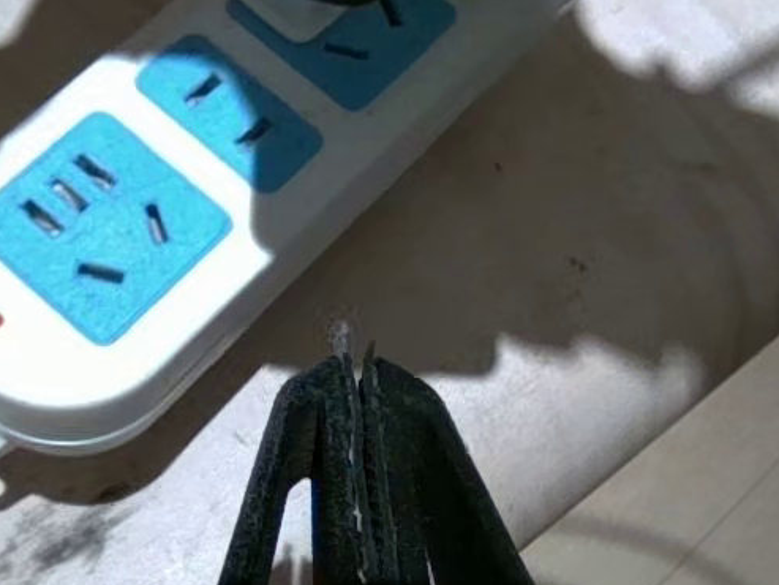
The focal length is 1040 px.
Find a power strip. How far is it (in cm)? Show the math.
Location: (105, 252)
Edges: (112, 52), (314, 256)
Span in the image = sqrt((314 - 112)^2 + (256 - 52)^2) = 287 px
True span: about 5.1 cm
Depth = focal length * true span / span in the image = 1040 * 5.1 / 287 = 18.5 cm
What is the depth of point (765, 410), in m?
1.111
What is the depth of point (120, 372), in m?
0.170
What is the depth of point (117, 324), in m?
0.171
